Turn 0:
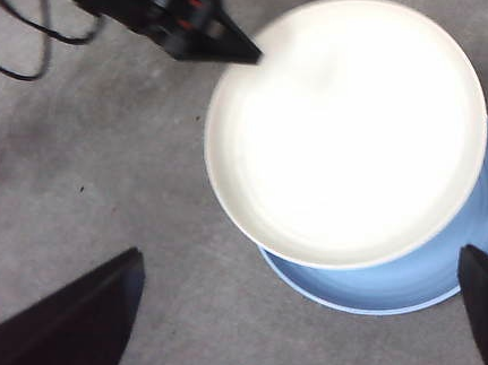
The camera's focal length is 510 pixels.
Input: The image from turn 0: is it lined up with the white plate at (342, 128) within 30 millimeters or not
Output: no
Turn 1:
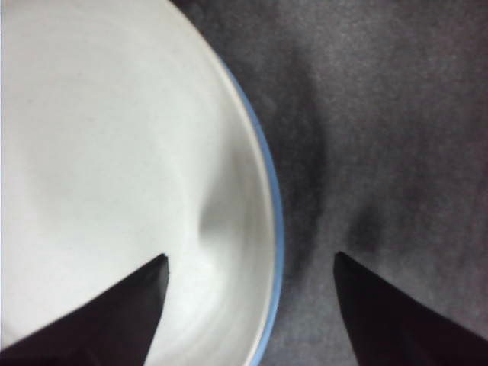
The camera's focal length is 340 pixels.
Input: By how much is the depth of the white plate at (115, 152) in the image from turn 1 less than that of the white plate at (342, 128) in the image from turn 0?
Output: 227 millimeters
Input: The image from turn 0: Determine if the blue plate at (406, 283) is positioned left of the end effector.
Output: no
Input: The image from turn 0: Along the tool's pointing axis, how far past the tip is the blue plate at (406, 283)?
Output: about 195 millimeters
